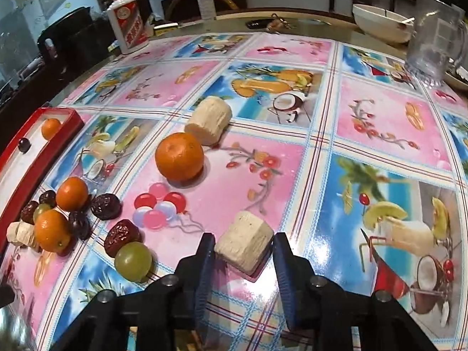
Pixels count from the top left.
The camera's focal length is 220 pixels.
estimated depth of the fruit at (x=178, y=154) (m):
0.145
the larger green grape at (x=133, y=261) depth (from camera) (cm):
11.2
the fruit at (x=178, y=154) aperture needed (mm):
35
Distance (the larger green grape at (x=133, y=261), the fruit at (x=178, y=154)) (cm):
7.6
